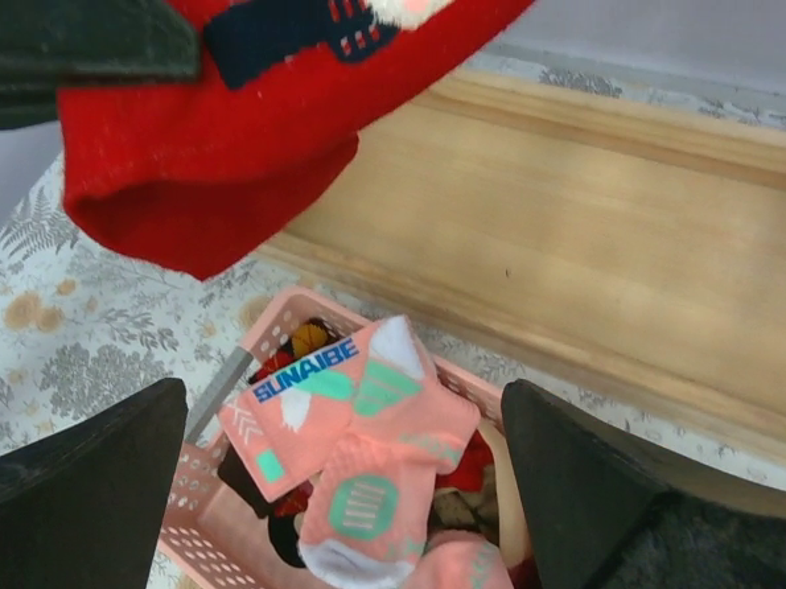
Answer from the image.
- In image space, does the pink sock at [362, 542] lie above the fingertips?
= no
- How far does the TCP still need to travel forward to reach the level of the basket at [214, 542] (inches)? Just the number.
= 3
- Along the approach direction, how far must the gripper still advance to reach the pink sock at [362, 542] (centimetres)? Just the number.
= 5
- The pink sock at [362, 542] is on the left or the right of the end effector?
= right
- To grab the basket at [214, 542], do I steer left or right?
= left
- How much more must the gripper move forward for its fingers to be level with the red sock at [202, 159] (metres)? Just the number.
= 0.04
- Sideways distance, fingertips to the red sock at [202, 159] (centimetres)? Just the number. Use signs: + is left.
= +4
